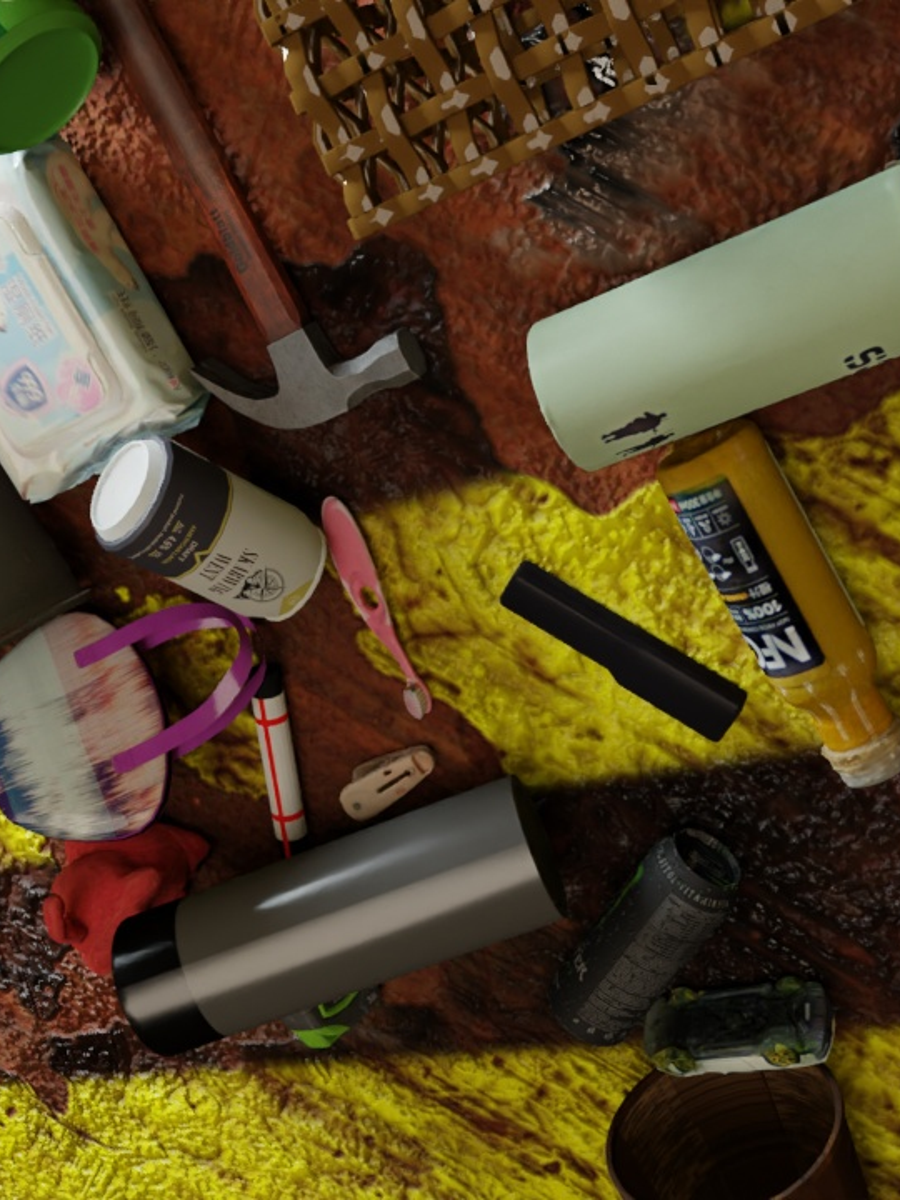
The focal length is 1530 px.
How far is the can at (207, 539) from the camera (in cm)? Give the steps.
Opposite edges: (98, 476), (318, 585)
Physical size across the view ≈ 12.9 cm
Size in pixels = √((318 − 98)² + (585 − 476)²) = 246 px
Depth = focal length × physical size / size in pixels = 1530 × 12.9 / 246 = 80.2 cm
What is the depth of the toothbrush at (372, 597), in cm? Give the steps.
Opposite edges: (327, 497), (419, 719)
Physical size across the view ≈ 13.2 cm
Size in pixels = √((419 − 327)² + (719 − 497)²) = 240 px
Depth = focal length × physical size / size in pixels = 1530 × 13.2 / 240 = 84.2 cm
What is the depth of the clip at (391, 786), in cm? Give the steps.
Opposite edges: (342, 809), (429, 747)
Physical size across the view ≈ 6.1 cm
Size in pixels = √((429 − 342)² + (809 − 747)²) = 107 px
Depth = focal length × physical size / size in pixels = 1530 × 6.1 / 107 = 87.2 cm
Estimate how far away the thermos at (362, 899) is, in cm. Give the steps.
Opposite edges: (118, 997), (537, 847)
Physical size across the view ≈ 24.7 cm
Size in pixels = √((537 − 118)² + (997 − 847)²) = 445 px
Depth = focal length × physical size / size in pixels = 1530 × 24.7 / 445 = 84.9 cm
